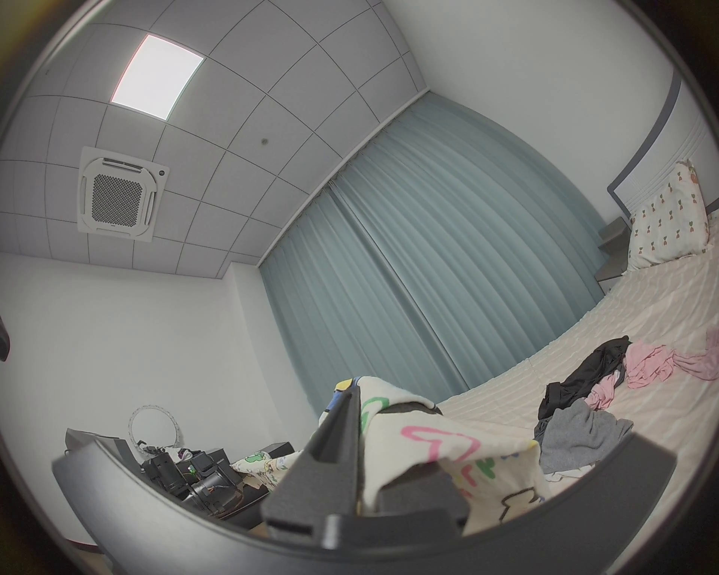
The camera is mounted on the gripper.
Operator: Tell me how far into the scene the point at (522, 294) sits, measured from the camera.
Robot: 1.12 m
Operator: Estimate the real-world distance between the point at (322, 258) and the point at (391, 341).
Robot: 1.15 m
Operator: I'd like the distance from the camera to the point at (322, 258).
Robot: 2.11 m
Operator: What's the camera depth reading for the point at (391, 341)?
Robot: 1.63 m
